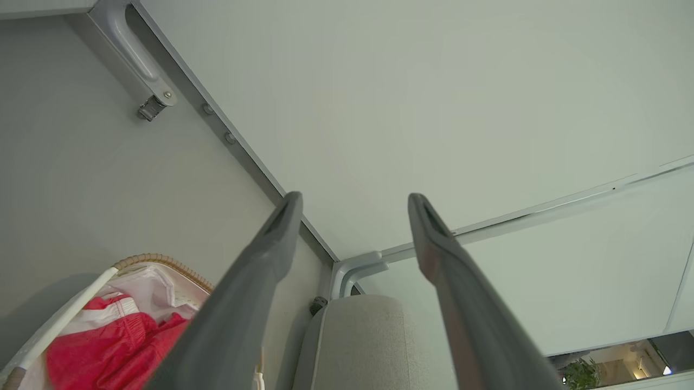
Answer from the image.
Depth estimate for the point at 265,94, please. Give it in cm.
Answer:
Approximately 64.3 centimeters.
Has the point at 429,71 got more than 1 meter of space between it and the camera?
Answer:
no
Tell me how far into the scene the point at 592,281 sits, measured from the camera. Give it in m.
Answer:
It's 0.944 meters away.
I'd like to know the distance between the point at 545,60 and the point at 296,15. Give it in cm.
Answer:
I get 53.5 centimeters.
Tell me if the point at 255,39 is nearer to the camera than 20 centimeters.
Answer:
no
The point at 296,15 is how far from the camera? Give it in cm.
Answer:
That's 54.2 centimeters.
